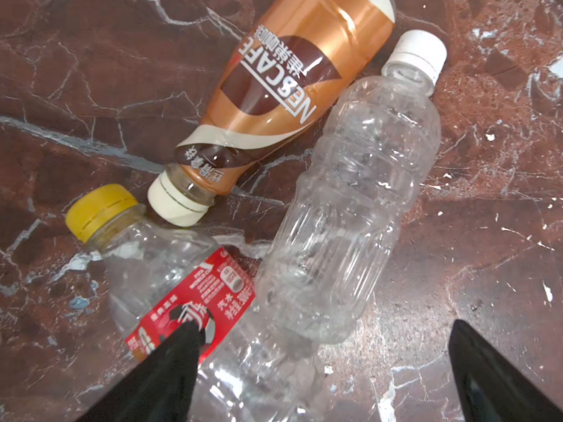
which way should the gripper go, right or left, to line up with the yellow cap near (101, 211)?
left

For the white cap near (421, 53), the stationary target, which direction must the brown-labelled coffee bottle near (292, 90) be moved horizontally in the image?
right

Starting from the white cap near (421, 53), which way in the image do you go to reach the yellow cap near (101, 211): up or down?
down

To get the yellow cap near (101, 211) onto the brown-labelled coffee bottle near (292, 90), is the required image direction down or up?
up

